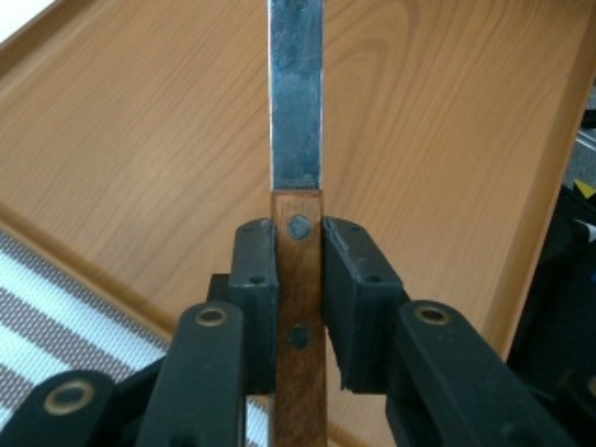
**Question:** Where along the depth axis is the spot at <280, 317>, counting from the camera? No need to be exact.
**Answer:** 0.09 metres

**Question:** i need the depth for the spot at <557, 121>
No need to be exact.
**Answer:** 0.26 metres

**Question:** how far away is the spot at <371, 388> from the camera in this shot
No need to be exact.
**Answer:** 0.08 metres

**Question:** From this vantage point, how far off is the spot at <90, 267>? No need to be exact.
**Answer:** 0.16 metres

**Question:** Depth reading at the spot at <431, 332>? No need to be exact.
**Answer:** 0.07 metres

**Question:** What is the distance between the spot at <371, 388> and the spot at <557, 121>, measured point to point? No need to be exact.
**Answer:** 0.25 metres

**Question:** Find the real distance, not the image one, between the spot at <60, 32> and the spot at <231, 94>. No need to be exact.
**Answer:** 0.09 metres

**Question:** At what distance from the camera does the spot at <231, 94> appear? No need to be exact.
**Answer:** 0.21 metres

